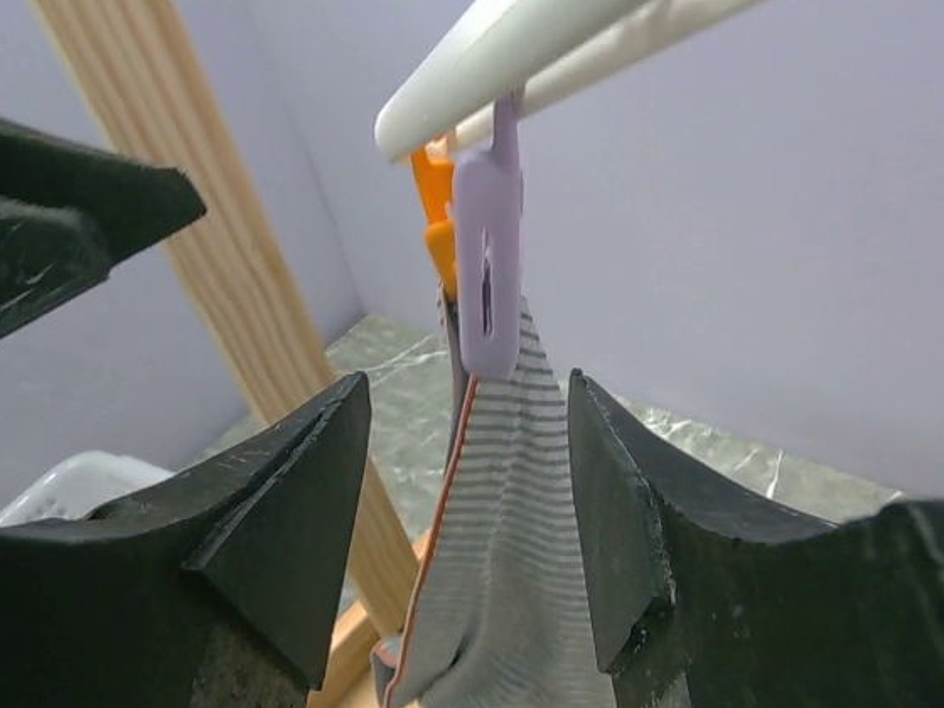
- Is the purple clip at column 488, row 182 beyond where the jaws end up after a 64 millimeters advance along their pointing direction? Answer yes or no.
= no
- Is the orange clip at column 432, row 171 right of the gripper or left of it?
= left
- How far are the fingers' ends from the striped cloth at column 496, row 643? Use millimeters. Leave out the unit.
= 223
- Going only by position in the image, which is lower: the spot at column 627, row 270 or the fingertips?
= the fingertips
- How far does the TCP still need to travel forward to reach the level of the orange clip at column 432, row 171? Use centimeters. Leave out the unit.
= 8.2
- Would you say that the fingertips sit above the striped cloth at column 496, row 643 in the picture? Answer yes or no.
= yes
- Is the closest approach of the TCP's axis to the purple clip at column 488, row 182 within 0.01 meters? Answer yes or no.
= no
